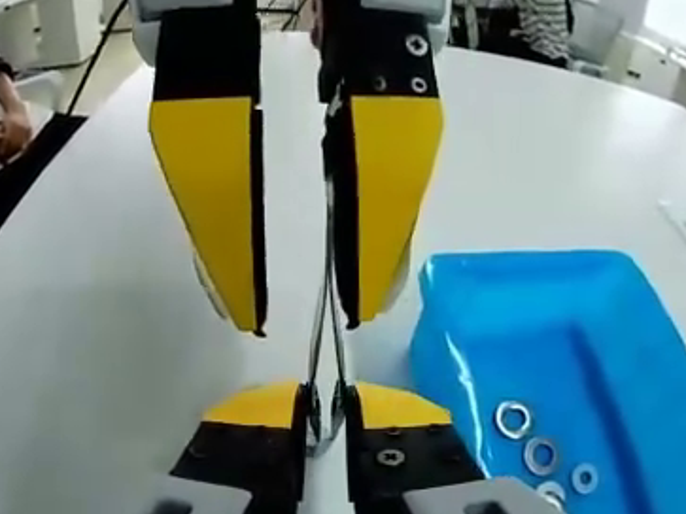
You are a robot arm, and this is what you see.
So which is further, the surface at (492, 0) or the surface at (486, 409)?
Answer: I think the surface at (492, 0).
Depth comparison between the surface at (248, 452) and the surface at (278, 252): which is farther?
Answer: Farther: the surface at (278, 252)
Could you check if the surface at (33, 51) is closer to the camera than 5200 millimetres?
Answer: yes
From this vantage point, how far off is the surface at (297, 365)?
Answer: Approximately 177 millimetres.
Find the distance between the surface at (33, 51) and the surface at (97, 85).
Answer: Roughly 1150 millimetres.
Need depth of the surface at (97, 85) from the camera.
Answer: About 2092 millimetres from the camera.
